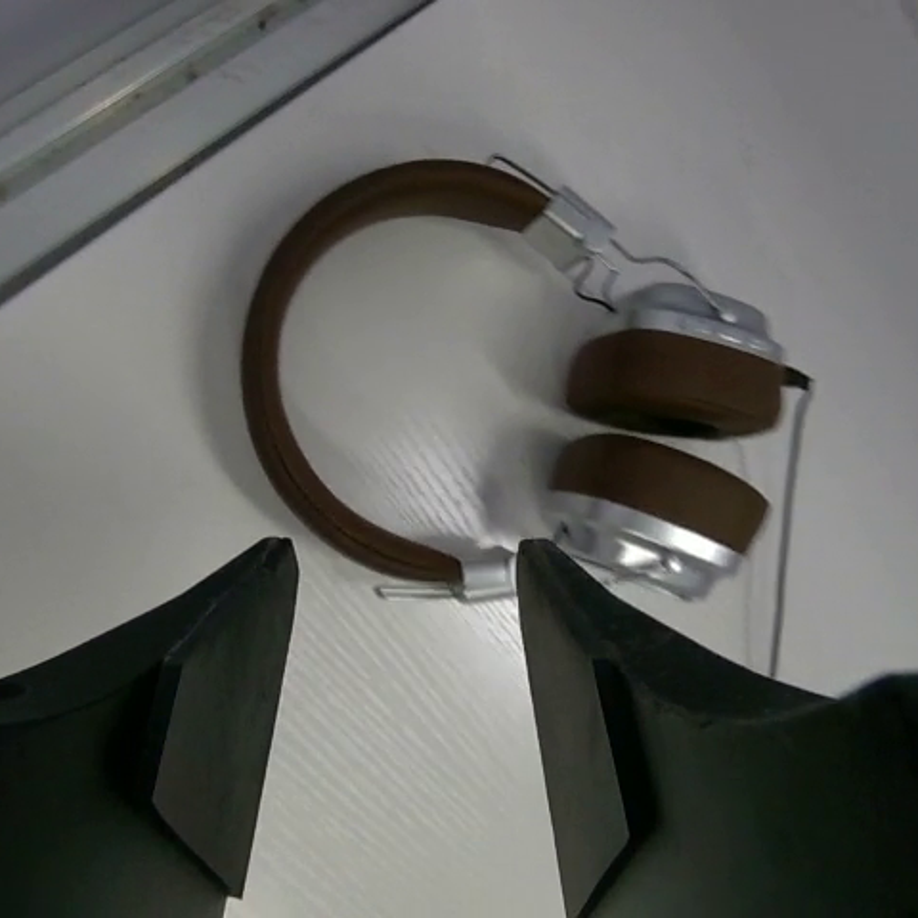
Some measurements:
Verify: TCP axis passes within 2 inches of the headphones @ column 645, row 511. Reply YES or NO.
NO
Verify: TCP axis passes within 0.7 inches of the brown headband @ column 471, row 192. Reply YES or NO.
NO
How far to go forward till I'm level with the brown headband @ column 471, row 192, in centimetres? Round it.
17 centimetres
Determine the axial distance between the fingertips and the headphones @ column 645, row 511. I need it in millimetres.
65 millimetres
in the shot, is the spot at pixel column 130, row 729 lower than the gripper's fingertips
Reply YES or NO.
YES
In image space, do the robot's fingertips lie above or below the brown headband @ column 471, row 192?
below
